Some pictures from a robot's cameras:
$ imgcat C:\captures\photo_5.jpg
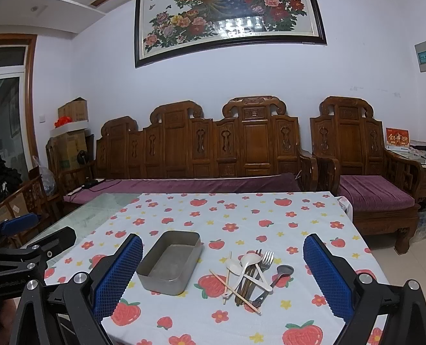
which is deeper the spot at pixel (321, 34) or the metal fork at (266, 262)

the spot at pixel (321, 34)

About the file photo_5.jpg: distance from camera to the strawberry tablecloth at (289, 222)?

roughly 26.1 inches

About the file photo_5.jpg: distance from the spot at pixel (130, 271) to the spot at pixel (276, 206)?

roughly 30.3 inches

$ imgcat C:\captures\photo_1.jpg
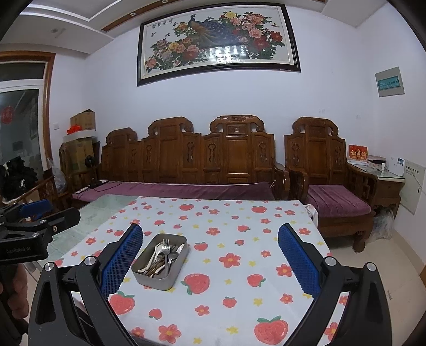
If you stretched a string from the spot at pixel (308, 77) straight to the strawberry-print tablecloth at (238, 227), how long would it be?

roughly 63.3 inches

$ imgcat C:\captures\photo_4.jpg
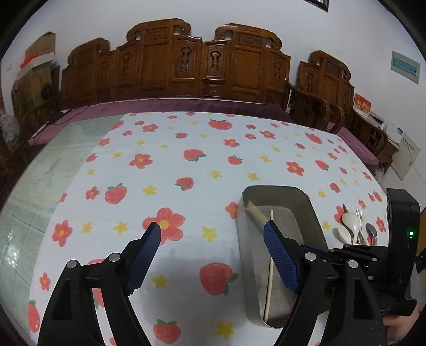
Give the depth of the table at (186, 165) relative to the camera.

roughly 14.2 inches

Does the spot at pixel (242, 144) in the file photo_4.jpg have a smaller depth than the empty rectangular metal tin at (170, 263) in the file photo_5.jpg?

yep

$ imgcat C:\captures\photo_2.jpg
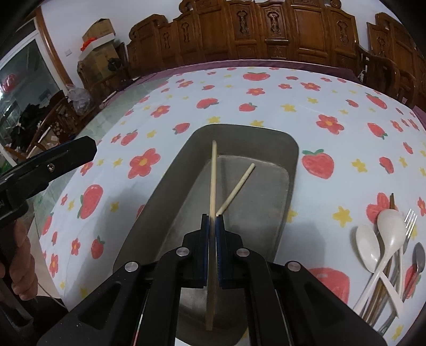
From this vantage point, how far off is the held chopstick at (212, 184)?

roughly 6.2 inches

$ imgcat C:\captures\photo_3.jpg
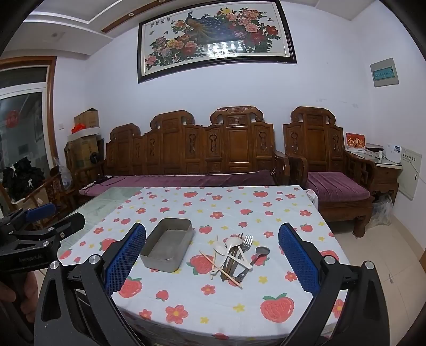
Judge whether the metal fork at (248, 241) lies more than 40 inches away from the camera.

nope

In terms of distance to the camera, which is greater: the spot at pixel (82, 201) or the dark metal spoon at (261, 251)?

the spot at pixel (82, 201)

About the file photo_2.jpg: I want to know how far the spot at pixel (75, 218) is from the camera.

roughly 9.5 inches

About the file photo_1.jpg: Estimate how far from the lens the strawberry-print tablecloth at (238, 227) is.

roughly 26.9 inches

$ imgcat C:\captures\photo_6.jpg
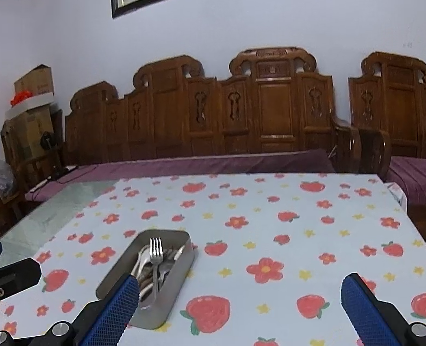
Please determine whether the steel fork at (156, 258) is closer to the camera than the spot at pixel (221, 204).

yep

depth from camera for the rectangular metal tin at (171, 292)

roughly 14.9 inches

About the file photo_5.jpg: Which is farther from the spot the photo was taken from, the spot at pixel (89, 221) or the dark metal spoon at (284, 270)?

the spot at pixel (89, 221)

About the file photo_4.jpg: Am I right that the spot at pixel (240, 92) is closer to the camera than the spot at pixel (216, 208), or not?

nope

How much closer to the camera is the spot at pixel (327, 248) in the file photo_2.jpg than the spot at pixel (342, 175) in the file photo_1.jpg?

46.8 inches

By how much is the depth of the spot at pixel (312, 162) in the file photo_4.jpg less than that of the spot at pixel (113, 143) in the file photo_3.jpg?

57.3 inches

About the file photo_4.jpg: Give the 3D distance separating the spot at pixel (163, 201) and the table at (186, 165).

roughly 4.3 inches

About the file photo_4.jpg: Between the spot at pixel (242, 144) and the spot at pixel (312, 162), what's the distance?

roughly 8.7 inches

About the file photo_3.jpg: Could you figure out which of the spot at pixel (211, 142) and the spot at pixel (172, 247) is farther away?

the spot at pixel (211, 142)

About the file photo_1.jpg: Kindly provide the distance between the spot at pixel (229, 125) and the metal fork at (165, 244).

roughly 51.0 inches

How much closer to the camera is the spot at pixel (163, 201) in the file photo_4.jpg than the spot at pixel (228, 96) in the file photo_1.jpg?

49.2 inches

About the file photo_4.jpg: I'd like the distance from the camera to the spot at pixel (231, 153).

roughly 16.1 inches

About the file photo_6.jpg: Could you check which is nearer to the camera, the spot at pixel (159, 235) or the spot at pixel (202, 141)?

the spot at pixel (159, 235)

